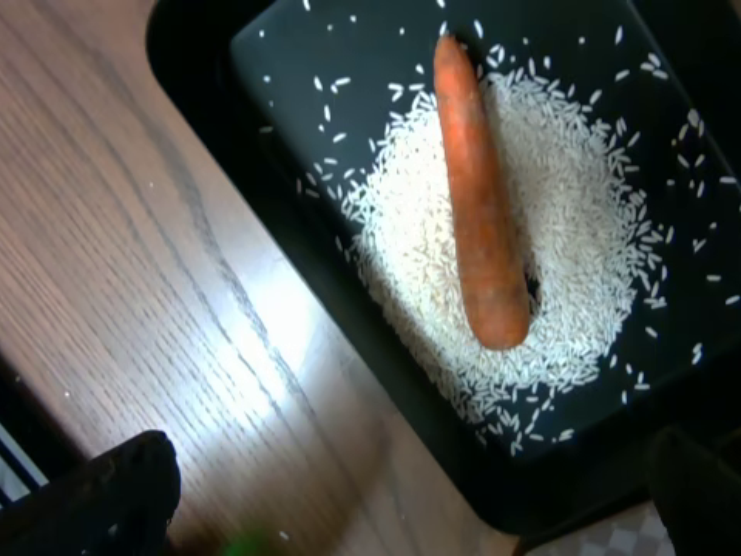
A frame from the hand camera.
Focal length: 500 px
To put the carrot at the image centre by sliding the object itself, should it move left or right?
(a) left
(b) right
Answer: a
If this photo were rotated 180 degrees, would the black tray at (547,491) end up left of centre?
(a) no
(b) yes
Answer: b
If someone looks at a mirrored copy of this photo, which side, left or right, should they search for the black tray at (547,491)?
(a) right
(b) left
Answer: b
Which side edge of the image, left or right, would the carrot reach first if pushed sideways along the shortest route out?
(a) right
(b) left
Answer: a
